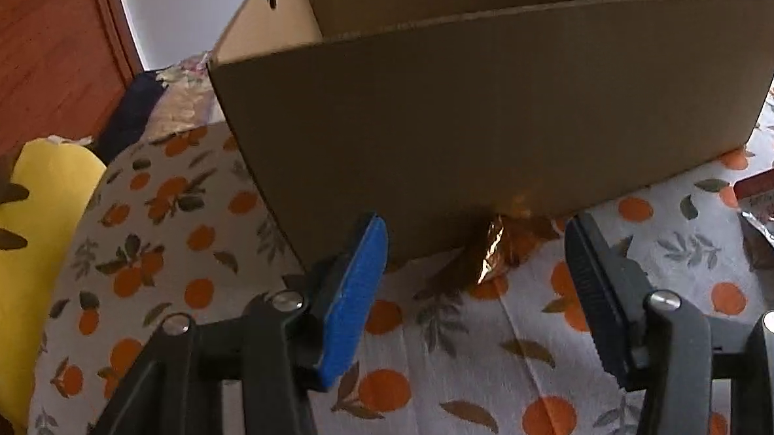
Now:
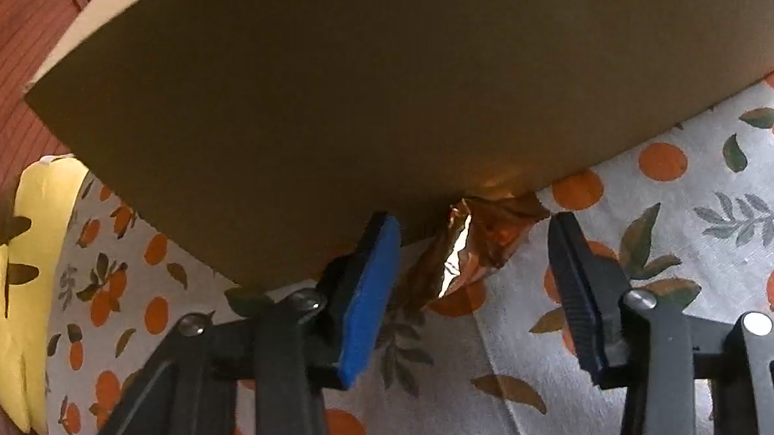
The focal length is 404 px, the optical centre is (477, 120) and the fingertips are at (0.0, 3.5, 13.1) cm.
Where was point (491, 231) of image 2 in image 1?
[514, 242]
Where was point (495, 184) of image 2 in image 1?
[520, 210]
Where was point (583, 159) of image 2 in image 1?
[579, 202]
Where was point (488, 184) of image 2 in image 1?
[514, 210]
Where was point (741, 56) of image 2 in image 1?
[699, 142]
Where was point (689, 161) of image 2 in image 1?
[654, 210]
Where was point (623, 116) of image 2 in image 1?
[610, 173]
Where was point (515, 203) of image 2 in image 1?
[534, 225]
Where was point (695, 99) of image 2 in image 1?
[663, 168]
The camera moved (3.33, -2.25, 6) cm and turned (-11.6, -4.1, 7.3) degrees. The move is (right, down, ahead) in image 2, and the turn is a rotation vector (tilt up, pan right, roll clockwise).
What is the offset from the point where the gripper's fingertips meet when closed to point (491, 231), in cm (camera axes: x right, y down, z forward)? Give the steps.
Match in image 1: (514, 242)
Lens distortion: small
With the camera's turn undone = (514, 242) rotated by (11.6, 4.1, -7.3) degrees = (551, 150)
Disparity in y = 150 - 231 = -81 px
Pixels from centre = 150 - 120 = 30 px
Depth = (focal length × move down - pixels from centre × move ahead) / disparity = (404 × (-2.25) - 30 × 6) / (-81) = (-909 - 180) / (-81) = -1089 / (-81) = 13.4 cm
Right of the camera = (x - centre x) × depth / focal length = (491 - 477) × 13.4 / 404 = 0.5 cm
Down from the camera = (y - centre y) × depth / focal length = (231 - 120) × 13.4 / 404 = 3.7 cm
Offset = (right, down, depth) - fingertips = (0.5, 3.7, 13.4) - (0.0, 3.5, 13.1) = (0.5, 0.2, 0.3) cm
Would closing now pinch that exact spot? yes
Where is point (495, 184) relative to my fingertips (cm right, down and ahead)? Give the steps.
Match in image 1: (520, 210)
Lens distortion: small
With the camera's turn undone = (520, 210) rotated by (11.6, 4.1, -7.3) degrees = (554, 120)
Disparity in y = 120 - 184 = -64 px
Pixels from centre = 120 - 120 = 0 px
Depth = (focal length × move down - pixels from centre × move ahead) / disparity = (404 × (-2.25) - 0 × 6) / (-64) = (-909 - 0) / (-64) = -909 / (-64) = 14.2 cm
Right of the camera = (x - centre x) × depth / focal length = (495 - 477) × 14.2 / 404 = 0.6 cm
Down from the camera = (y - centre y) × depth / focal length = (184 - 120) × 14.2 / 404 = 2.2 cm
Offset = (right, down, depth) - fingertips = (0.6, 2.2, 14.2) - (0.0, 3.5, 13.1) = (0.6, -1.3, 1.1) cm
Would closing now pinch that exact spot? maybe
